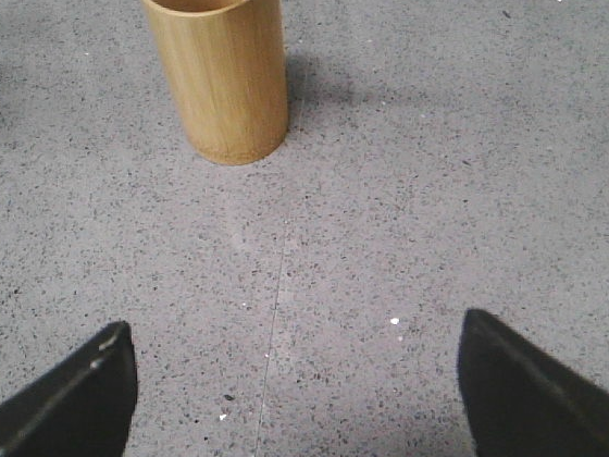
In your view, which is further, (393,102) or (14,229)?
(393,102)

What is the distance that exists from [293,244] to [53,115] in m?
0.228

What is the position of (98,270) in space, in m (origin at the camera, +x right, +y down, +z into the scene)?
(-0.134, 0.027, 0.348)

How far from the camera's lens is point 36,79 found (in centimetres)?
44.6

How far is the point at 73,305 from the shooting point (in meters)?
0.336

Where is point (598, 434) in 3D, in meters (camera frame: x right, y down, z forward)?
(0.038, 0.027, 0.071)

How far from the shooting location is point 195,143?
1.248 ft

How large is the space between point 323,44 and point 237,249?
8.31 inches

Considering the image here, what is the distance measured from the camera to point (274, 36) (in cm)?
31.4

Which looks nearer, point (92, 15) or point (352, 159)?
point (352, 159)

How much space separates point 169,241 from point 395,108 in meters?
0.198

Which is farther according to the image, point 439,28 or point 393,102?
point 439,28

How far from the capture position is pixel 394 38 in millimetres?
454

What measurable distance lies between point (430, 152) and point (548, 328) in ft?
0.469

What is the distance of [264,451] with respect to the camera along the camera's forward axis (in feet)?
0.941

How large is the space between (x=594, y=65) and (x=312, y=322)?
0.310m

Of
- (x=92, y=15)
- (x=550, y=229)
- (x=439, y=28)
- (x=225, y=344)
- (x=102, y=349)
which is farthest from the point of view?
(x=92, y=15)

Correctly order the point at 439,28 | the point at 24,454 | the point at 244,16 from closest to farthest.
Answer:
the point at 24,454 → the point at 244,16 → the point at 439,28

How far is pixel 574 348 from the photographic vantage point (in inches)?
12.09

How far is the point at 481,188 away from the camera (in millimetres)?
367

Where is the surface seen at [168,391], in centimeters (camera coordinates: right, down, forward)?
(-7.7, 9.2, 30.5)

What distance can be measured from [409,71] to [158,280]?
25.7 cm

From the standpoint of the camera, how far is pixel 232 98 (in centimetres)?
32.7
